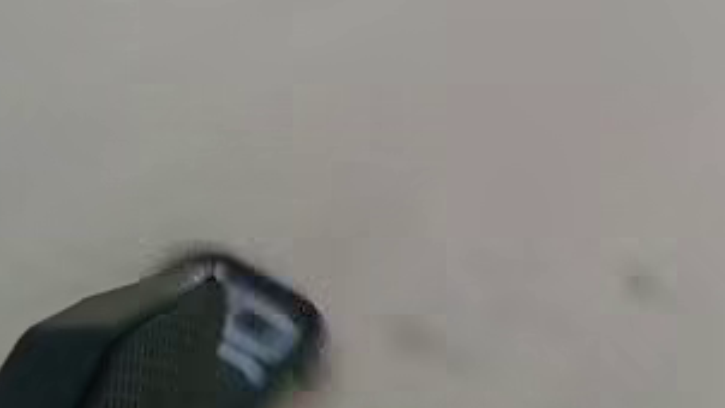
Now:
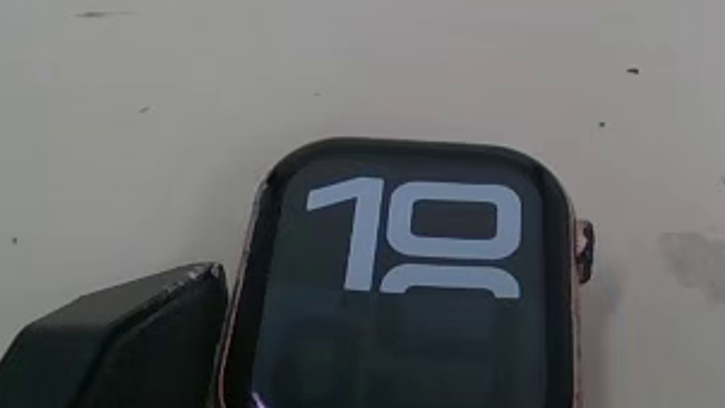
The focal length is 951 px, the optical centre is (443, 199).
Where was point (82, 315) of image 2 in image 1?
on the gripper
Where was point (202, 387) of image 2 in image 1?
on the gripper
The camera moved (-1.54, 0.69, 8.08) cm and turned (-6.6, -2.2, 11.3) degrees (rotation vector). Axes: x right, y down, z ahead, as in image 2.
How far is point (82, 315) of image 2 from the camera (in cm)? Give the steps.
Match in image 1: it moves with the camera, so can't triangulate
Estimated depth ≈ 8.0 cm
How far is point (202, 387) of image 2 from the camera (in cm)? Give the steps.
Match in image 1: it moves with the camera, so can't triangulate
Estimated depth ≈ 9.7 cm
